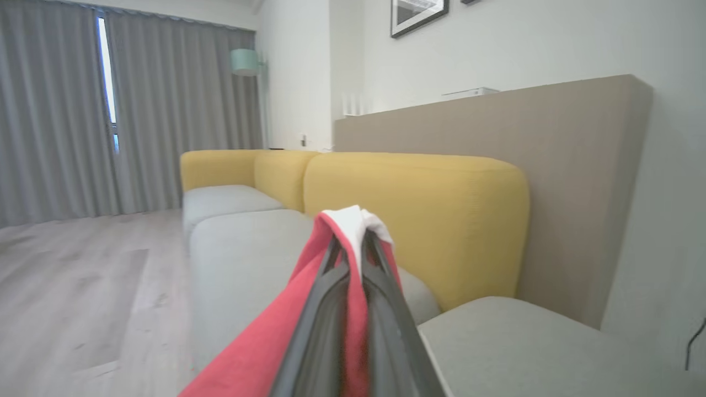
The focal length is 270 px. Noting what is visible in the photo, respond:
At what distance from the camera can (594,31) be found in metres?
0.846

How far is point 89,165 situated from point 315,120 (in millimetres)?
2408

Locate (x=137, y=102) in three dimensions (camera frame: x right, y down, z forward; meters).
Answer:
(-2.232, -1.125, 2.696)

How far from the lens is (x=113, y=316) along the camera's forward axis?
110.5 centimetres

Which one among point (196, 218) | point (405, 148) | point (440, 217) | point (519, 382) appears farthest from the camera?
point (196, 218)

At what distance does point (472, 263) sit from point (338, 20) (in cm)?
177.3

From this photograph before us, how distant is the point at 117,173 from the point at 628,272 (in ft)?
12.692

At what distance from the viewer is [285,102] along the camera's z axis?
8.344ft

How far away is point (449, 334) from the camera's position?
0.498 metres

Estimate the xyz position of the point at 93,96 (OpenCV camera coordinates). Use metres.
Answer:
(-2.531, -1.116, 2.498)

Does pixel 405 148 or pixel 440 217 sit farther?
pixel 405 148

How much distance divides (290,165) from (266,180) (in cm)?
54.7

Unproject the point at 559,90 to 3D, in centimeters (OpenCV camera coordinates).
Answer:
(58.4, -34.3, 74.7)

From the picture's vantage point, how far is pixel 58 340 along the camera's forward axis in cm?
95.1

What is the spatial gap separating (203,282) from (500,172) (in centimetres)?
89.2

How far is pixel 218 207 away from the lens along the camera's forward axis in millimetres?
1593

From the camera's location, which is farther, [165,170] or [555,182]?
[165,170]

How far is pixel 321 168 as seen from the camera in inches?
55.49

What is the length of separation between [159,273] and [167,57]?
250.4 centimetres

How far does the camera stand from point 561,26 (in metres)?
0.924

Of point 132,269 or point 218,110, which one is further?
point 218,110

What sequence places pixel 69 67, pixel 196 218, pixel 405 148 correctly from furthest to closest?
pixel 69 67 > pixel 196 218 > pixel 405 148

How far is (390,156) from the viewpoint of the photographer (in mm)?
1044
